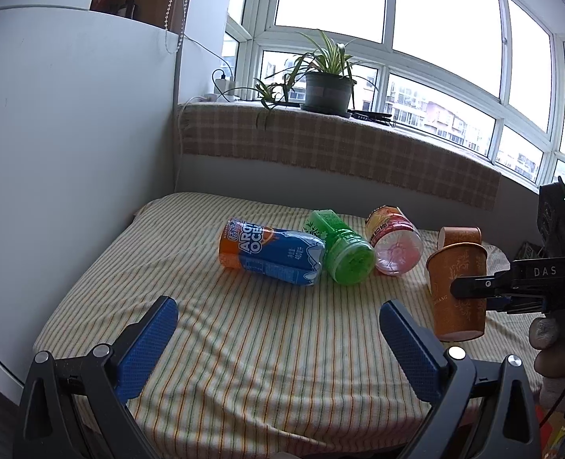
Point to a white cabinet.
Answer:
(57, 138)

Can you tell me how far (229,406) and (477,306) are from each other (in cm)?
23.1

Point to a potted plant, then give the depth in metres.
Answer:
(329,83), 0.550 metres

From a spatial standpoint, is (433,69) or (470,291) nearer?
(470,291)

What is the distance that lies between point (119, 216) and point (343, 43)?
49.76 inches

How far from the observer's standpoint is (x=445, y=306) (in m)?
0.18

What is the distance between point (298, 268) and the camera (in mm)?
277

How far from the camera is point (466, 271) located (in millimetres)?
180

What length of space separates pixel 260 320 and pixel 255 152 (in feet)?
1.40

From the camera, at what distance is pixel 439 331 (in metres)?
0.18

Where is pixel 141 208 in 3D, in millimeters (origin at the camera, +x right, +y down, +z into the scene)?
(-287, -43, 442)

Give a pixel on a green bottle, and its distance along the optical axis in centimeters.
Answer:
(341, 247), 29.5 centimeters

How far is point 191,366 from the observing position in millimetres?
187

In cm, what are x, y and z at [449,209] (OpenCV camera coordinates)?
(46.8, -5.7, 57.0)

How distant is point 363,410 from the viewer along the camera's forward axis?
16.3cm

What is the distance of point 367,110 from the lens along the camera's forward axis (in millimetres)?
1167

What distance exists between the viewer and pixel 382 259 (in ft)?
1.10

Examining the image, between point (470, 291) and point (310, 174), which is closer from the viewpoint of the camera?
point (470, 291)

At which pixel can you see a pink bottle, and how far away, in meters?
(394, 239), 0.317 meters

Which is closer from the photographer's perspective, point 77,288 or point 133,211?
point 77,288

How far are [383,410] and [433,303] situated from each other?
4.51 inches
